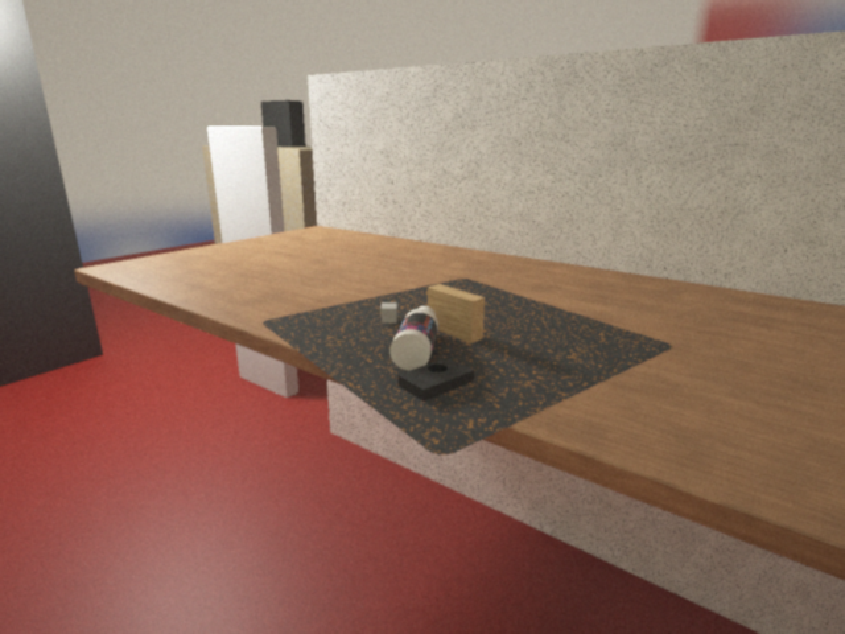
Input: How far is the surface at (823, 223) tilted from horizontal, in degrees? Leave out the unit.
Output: 90
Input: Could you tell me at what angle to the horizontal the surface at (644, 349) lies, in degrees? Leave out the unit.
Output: 0
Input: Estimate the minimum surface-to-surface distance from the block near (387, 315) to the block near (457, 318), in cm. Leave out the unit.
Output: 5.0
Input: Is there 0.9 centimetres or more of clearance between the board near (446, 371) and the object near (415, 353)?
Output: no
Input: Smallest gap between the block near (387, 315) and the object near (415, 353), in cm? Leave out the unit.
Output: 4.5
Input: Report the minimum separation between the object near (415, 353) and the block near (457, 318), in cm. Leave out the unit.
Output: 0.7
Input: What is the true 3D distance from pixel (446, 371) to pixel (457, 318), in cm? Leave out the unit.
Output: 14.6
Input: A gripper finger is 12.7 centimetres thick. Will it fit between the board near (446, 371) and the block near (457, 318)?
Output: no
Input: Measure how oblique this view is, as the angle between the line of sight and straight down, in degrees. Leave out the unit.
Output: 70
